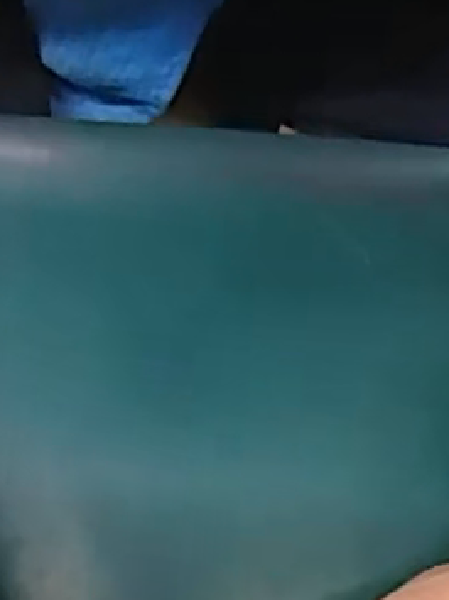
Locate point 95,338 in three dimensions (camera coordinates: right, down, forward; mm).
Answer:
(-40, 12, 326)

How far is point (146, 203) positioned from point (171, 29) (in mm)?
193

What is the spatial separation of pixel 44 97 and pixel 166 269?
0.795ft

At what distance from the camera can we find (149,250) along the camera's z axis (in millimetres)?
332

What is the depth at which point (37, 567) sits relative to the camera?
11.90 inches

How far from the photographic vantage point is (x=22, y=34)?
0.517m

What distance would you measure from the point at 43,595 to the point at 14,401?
0.192ft

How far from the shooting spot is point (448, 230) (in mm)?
337

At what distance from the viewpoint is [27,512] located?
12.11 inches

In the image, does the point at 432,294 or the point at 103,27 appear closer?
the point at 432,294

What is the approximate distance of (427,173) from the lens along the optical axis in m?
0.345

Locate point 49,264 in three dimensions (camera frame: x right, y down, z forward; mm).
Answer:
(-55, -11, 330)

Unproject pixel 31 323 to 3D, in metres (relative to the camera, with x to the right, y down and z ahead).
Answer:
(-0.060, 0.007, 0.325)

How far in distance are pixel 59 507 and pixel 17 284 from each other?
7.1cm

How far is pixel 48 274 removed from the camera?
0.330m

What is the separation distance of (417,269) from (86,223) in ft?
0.342

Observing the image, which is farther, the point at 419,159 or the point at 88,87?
the point at 88,87

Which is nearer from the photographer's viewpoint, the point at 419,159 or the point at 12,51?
the point at 419,159

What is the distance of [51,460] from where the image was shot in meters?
0.314

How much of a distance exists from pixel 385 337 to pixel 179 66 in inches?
9.45

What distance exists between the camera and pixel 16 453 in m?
0.312
